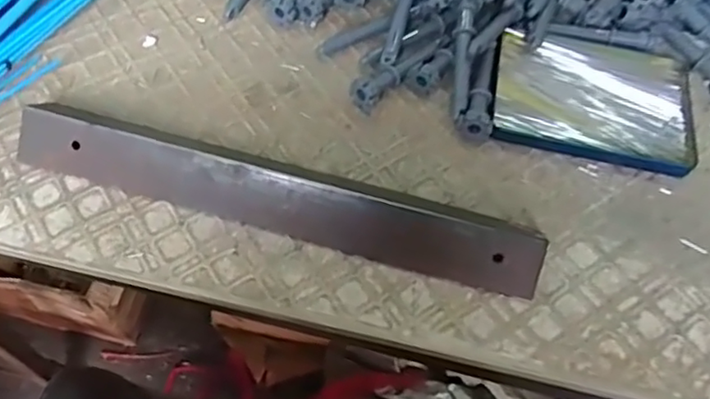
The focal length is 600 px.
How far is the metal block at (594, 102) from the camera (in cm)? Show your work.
Edge pixels: (494, 82), (693, 121)
Physical size: about 13.8 cm
Size in the image = sqrt((693 - 494)^2 + (121 - 82)^2) = 203 px
Distance from the camera = focal length * physical size / size in the image = 600 * 13.8 / 203 = 40.8 cm
